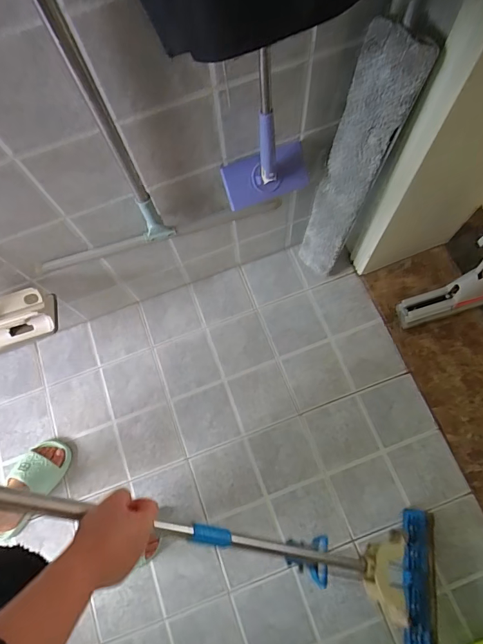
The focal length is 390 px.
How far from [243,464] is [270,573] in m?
0.235

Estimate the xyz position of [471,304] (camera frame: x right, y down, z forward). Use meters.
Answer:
(0.569, -0.044, 0.969)

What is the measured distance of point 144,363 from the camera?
3.325ft

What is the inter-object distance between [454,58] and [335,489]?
2.763ft

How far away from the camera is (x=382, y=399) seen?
0.963 m

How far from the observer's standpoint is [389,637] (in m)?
0.803

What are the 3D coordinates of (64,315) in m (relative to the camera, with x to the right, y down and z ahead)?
(-0.451, -0.016, 1.000)

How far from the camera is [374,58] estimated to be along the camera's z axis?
1.848ft

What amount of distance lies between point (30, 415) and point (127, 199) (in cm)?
62.5

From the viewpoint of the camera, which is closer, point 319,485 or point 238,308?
point 319,485

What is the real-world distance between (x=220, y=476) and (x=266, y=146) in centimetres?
71.3

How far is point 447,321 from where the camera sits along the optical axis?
3.330 ft

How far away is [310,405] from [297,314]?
24.0cm

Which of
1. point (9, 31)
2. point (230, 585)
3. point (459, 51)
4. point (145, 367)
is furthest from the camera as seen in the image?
point (145, 367)

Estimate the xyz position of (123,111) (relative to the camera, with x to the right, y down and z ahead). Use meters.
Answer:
(-0.165, -0.296, 0.550)

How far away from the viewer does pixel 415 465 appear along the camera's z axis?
0.913m

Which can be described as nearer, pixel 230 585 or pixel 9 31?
pixel 9 31

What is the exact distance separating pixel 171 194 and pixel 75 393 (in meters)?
0.576

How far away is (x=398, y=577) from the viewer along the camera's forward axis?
30.70 inches

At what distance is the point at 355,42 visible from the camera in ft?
1.917

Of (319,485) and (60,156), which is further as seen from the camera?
(319,485)

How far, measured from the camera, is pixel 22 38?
40.2cm

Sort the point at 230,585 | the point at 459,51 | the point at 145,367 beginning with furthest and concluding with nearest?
the point at 145,367 > the point at 230,585 > the point at 459,51
